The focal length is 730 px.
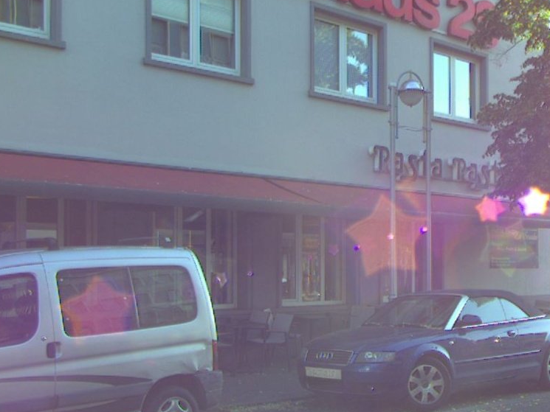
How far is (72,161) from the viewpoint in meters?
10.1

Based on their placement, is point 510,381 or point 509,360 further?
point 510,381

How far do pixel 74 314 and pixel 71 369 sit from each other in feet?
4.08

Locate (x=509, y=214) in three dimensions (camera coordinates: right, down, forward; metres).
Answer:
(4.50, 0.16, 13.98)

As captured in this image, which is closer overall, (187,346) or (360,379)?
(187,346)

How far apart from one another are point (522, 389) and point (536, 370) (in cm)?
47

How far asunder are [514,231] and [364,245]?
512 centimetres

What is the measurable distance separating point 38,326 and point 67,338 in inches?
9.8

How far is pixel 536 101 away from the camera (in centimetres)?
1391

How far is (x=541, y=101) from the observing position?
44.7ft

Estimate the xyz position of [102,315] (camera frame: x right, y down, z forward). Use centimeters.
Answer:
(-152, 93, 640)

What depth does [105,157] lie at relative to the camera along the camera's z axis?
35.8 ft

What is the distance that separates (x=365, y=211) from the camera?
1158 cm

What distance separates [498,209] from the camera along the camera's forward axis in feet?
47.0

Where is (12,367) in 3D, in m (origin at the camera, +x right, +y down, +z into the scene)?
(-1.96, 1.16, 5.39)

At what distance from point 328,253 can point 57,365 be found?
922 centimetres

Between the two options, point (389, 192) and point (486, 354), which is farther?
point (389, 192)

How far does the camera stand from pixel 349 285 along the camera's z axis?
13.9m

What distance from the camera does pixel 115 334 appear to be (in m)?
5.98

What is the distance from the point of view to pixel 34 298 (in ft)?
18.5

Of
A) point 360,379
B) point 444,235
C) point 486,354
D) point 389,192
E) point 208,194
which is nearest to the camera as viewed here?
point 360,379

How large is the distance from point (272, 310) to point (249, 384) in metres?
2.21

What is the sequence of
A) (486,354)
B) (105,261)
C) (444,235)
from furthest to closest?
(444,235) > (486,354) > (105,261)
